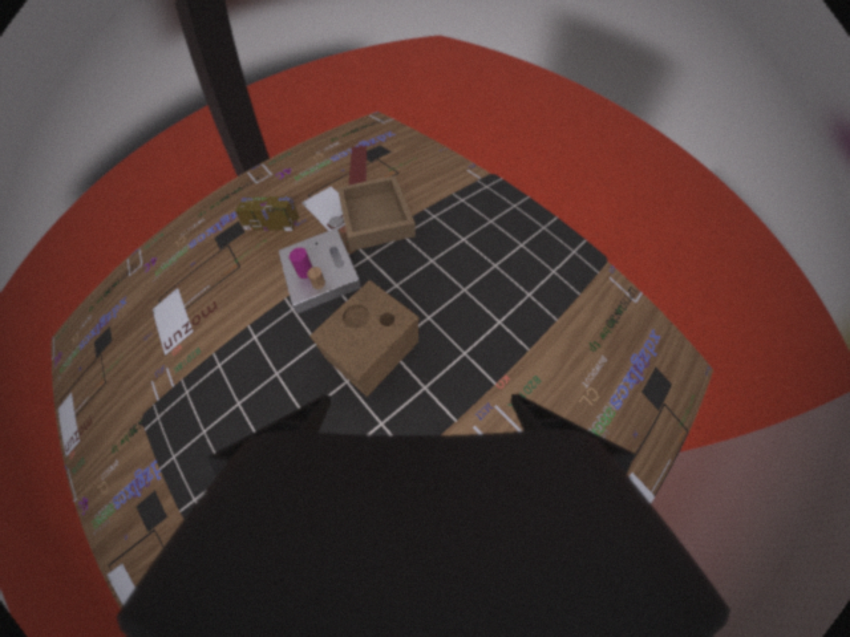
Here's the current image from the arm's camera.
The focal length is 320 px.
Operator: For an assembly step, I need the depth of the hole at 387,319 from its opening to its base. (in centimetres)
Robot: 0.9 cm
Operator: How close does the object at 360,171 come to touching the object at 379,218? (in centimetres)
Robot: 0.9 cm
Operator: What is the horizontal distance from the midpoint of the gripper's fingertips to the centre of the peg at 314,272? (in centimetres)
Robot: 19.7 cm
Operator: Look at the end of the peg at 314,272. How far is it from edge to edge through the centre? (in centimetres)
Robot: 1.6 cm
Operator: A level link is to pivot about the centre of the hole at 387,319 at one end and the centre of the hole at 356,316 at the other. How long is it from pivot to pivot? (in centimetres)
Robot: 2.9 cm
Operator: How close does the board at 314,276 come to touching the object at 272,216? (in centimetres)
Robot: 4.5 cm
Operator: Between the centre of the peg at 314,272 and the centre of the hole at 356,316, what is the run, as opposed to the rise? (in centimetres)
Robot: 8.4 cm
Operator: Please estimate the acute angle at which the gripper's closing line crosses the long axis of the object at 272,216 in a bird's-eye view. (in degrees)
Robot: 8°
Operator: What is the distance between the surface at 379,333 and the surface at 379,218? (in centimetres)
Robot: 20.6 cm
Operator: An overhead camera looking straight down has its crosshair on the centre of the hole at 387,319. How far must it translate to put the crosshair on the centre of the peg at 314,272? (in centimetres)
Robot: 10.7 cm
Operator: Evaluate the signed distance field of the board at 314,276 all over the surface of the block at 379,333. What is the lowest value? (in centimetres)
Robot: 3.4 cm
